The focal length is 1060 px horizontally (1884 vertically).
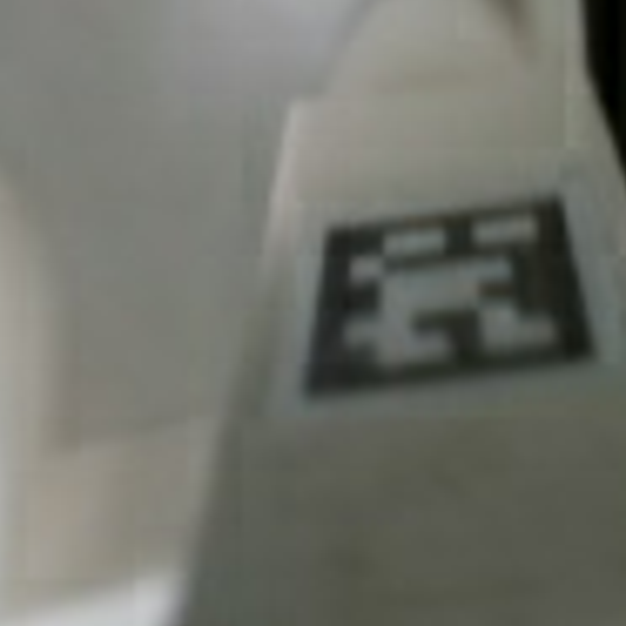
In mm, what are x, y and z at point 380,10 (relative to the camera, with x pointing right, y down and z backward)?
(8, -19, -119)

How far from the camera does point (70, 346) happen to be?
0.134 meters

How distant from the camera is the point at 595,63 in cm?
13.2

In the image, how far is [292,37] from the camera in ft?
0.401

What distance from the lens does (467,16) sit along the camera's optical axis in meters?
0.116

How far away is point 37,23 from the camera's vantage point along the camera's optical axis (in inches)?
4.98

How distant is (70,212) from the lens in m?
0.130

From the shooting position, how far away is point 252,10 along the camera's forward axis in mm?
122

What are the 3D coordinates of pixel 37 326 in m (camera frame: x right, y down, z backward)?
(-0.032, 0.001, -0.129)

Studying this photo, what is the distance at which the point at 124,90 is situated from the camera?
0.416 feet

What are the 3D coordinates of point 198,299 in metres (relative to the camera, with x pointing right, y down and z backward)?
(-0.014, -0.001, -0.130)

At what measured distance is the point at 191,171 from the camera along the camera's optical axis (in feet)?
0.418
